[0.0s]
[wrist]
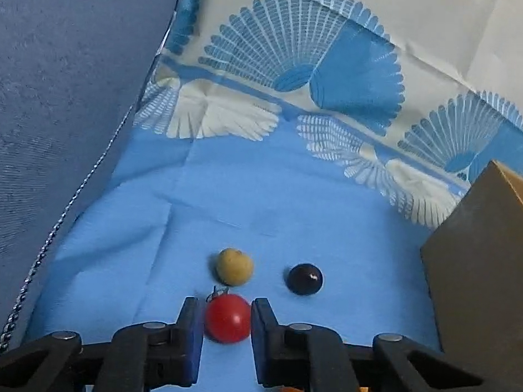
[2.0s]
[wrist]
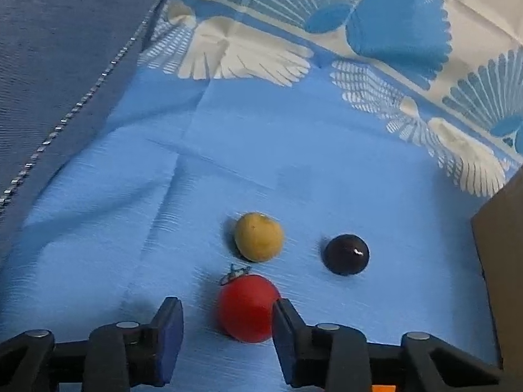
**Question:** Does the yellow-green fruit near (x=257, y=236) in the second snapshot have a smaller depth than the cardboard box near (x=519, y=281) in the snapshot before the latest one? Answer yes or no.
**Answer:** yes

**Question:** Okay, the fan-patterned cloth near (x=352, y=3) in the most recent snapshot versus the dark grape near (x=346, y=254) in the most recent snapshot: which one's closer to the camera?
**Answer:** dark grape

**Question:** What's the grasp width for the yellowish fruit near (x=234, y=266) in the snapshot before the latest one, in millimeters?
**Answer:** 28

